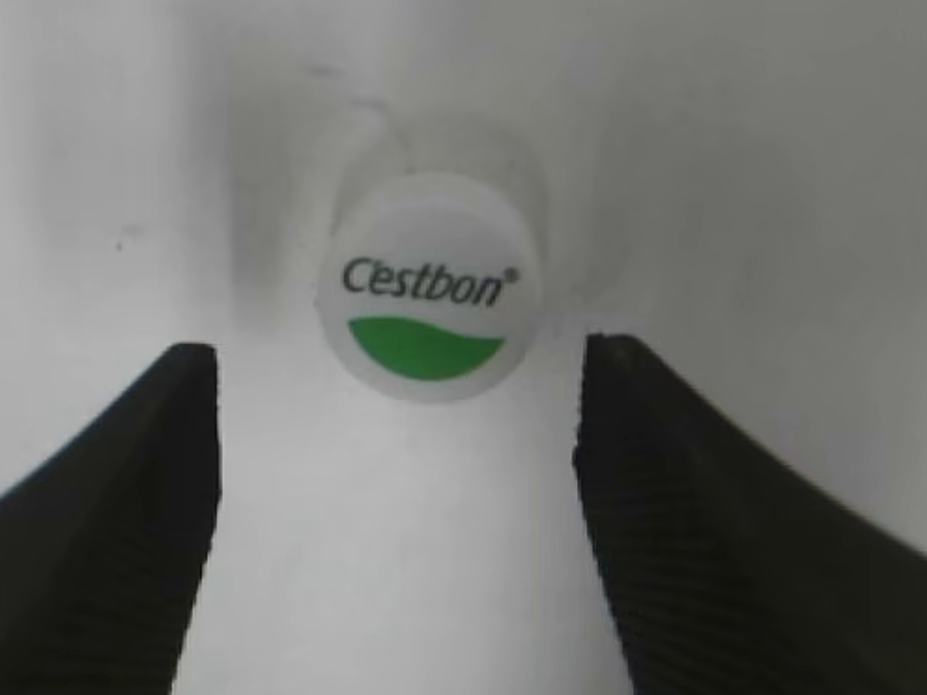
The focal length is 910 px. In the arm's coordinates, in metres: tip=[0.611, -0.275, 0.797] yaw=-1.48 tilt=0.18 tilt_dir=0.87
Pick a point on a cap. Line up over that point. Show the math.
Cap: at (428, 279)
Where the gripper would land: (403, 398)
Error right in the picture: about 0.004 m
Error up in the picture: about 0.026 m
Picture right, in the arm's axes = (cos(yaw), sin(yaw)) = (cos(-1.48), sin(-1.48)) = (0.091, -0.996)
Picture up, in the arm's axes = (-sin(yaw), cos(yaw)) = (0.996, 0.091)
Move = error right * picture right + error up * picture up = 0.004 * (0.091, -0.996) + 0.026 * (0.996, 0.091) = (0.026, -0.002) m
Target = tip + move = (0.611, -0.275) + (0.026, -0.002) = (0.637, -0.277) m
Distance to move = sqrt(0.026^2 + (-0.002)^2) = 0.026 m
Lined up before the move (within 0.02 m)? 0.026 >= 0.02, so no
